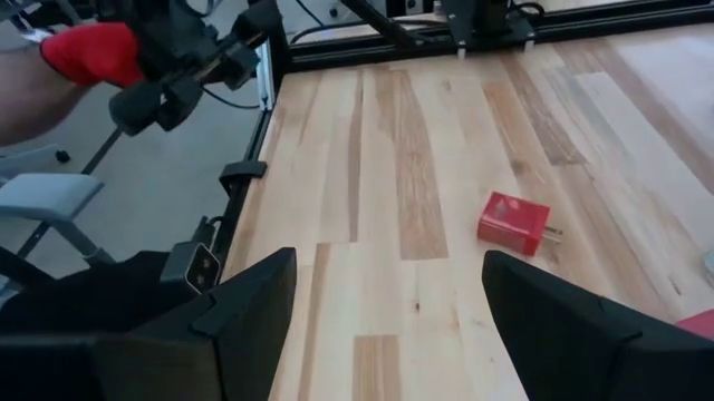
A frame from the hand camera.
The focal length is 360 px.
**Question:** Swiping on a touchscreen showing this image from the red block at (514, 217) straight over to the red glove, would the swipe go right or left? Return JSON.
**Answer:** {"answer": "left"}

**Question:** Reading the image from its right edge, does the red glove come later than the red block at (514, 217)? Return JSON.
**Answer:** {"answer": "yes"}

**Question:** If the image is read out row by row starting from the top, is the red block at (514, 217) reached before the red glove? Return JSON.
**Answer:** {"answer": "no"}

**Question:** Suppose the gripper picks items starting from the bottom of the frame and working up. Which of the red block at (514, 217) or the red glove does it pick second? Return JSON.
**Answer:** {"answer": "the red glove"}

